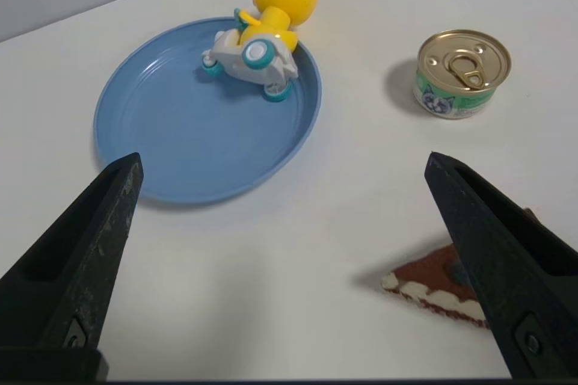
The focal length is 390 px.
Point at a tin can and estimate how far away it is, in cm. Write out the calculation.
Position in the image: (465, 63)
Edge pixels: (455, 119), (469, 30)
Apparent span = sqrt((469 - 455)^2 + (119 - 30)^2) = 90 px
Real span: about 7.2 cm
Depth = focal length * real span / apparent span = 390 * 7.2 / 90 = 31.2 cm
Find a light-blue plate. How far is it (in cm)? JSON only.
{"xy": [214, 136], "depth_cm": 33.7}
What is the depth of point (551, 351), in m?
0.07
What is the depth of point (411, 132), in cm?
30.9
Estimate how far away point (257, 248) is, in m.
0.28
